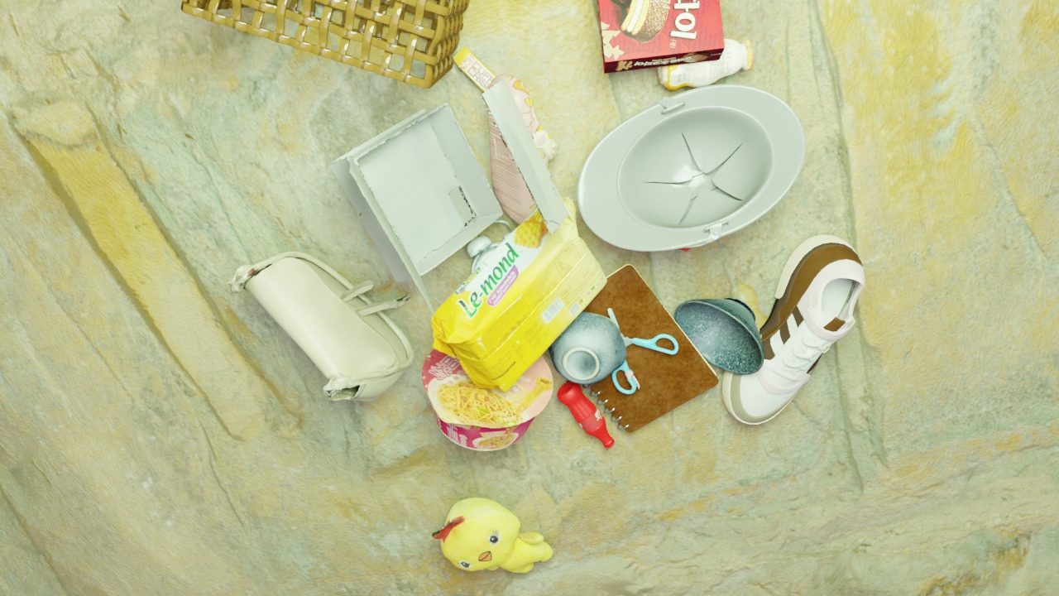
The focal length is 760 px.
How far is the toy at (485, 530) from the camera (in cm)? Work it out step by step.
Opposite edges: (433, 536), (544, 537)
Real span across the line of sight ≈ 17.3 cm
Apparent span = √((544 − 433)² + (537 − 536)²) = 111 px
Depth = focal length × real span / apparent span = 760 × 17.3 / 111 = 118.5 cm
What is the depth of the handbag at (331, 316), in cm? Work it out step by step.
Opposite edges: (278, 254), (395, 383)
Real span across the line of sight ≈ 22.9 cm
Apparent span = √((395 − 278)² + (383 − 254)²) = 174 px
Depth = focal length × real span / apparent span = 760 × 22.9 / 174 = 100.0 cm
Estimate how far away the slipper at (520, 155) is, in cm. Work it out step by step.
Opposite edges: (493, 85), (557, 229)
Real span across the line of sight ≈ 19.7 cm
Apparent span = √((557 − 493)² + (229 − 85)²) = 158 px
Depth = focal length × real span / apparent span = 760 × 19.7 / 158 = 94.8 cm
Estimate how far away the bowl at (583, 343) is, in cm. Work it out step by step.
Opposite edges: (615, 323), (562, 376)
Real span across the line of sight ≈ 10.2 cm
Apparent span = √((615 − 562)² + (376 − 323)²) = 75 px
Depth = focal length × real span / apparent span = 760 × 10.2 / 75 = 103.4 cm
